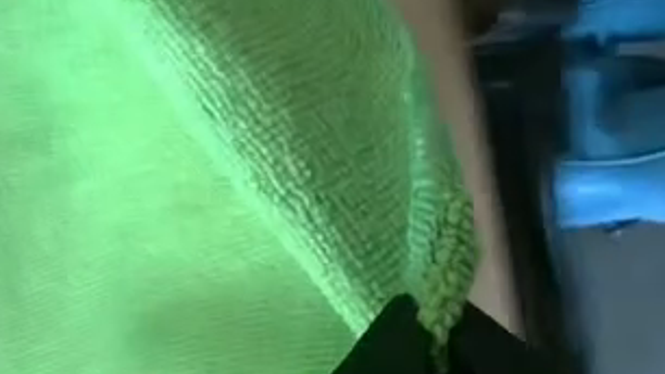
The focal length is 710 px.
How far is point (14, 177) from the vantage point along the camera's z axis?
0.22 m

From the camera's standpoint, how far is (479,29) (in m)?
0.24

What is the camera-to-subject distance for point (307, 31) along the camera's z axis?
15.8 centimetres

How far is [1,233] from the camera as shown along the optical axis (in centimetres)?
22.1

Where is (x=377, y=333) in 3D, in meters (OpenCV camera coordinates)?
(0.006, 0.019, 0.088)

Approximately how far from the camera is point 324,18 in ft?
0.52

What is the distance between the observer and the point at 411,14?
0.850ft

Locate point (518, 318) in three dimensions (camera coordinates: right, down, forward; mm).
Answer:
(70, 49, 258)

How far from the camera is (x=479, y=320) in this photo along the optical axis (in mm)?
93

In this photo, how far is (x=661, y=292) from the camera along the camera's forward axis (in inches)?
40.12

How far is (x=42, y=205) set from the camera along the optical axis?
21.9 centimetres

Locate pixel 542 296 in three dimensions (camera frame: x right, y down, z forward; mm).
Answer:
(79, 41, 259)
